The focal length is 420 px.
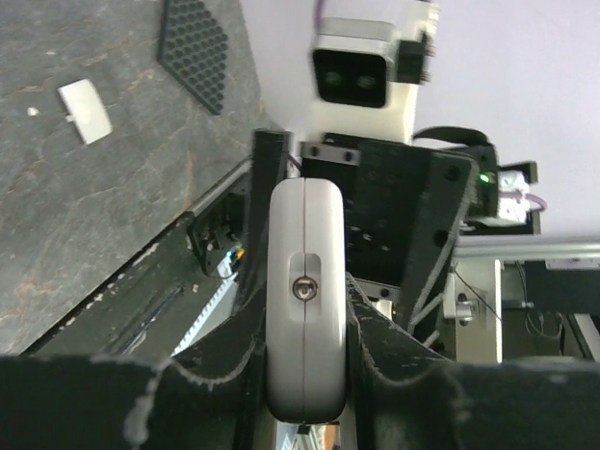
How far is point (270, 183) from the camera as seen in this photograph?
0.219 m

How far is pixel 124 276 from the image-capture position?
39.9 centimetres

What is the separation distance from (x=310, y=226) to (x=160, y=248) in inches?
15.33

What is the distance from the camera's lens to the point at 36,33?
0.325 metres

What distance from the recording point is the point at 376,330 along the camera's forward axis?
9.0cm

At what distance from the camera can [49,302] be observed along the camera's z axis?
32.3 centimetres

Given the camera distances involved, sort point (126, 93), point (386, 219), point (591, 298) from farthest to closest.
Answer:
1. point (591, 298)
2. point (126, 93)
3. point (386, 219)

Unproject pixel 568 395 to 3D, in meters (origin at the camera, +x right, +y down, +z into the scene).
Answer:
(0.021, 0.014, 0.032)

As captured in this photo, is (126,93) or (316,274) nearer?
(316,274)

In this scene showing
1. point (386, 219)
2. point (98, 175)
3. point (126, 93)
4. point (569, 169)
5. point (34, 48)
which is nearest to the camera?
point (386, 219)

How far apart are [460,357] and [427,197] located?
1.041 meters

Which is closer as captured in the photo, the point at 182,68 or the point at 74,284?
the point at 74,284

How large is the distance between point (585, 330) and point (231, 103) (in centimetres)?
544.7

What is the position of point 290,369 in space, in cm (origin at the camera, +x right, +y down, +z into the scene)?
(-0.2, 2.9, 8.4)

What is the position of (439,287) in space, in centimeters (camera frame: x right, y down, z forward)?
(7.4, 3.3, 21.7)

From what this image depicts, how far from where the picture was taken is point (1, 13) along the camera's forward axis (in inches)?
11.83

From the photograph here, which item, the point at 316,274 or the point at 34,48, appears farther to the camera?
the point at 34,48

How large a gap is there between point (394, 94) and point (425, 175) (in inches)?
1.89

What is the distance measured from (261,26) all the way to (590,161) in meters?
0.633

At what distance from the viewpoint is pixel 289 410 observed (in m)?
0.084

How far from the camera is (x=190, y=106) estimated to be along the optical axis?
20.60 inches

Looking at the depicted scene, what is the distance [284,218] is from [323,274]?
0.050 feet

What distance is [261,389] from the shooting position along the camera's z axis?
75 millimetres
